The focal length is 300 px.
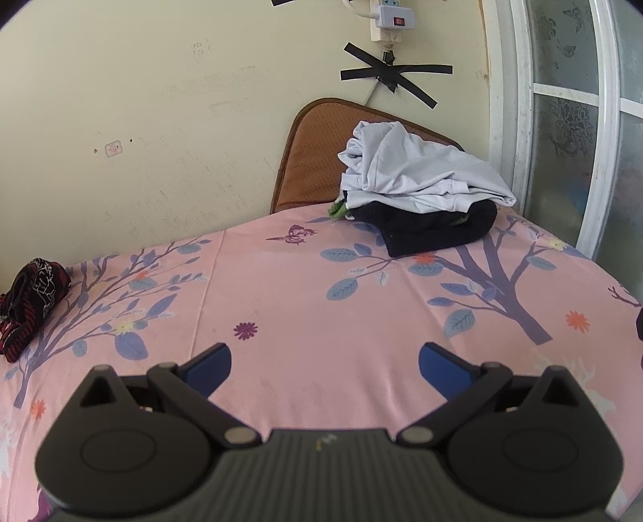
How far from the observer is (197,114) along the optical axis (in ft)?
1.384

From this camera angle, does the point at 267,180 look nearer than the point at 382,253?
No

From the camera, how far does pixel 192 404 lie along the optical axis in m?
0.069

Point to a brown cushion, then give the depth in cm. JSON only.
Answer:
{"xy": [318, 161], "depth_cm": 50.5}

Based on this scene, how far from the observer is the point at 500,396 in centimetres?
7.8

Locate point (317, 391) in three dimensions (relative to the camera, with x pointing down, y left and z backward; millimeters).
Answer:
(94, 9, -230)

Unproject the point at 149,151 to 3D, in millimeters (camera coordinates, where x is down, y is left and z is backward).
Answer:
(-219, 318, -429)

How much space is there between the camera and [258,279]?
0.373 meters

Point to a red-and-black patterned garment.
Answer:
(34,289)

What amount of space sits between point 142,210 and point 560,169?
2.743 feet

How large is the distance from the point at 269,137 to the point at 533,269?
46.5 cm

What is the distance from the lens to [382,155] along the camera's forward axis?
1.261 ft

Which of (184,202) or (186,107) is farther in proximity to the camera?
(184,202)

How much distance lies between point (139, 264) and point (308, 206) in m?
0.332

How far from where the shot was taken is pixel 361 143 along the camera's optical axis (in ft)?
1.329

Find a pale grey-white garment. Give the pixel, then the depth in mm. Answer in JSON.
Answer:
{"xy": [418, 177], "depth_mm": 368}

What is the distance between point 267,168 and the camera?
1.668 feet

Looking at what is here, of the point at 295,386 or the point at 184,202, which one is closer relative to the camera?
the point at 295,386

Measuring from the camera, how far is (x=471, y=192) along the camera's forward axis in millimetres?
336

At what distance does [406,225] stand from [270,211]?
28.1 cm

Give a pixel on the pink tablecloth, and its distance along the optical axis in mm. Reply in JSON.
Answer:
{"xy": [306, 297], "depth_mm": 332}
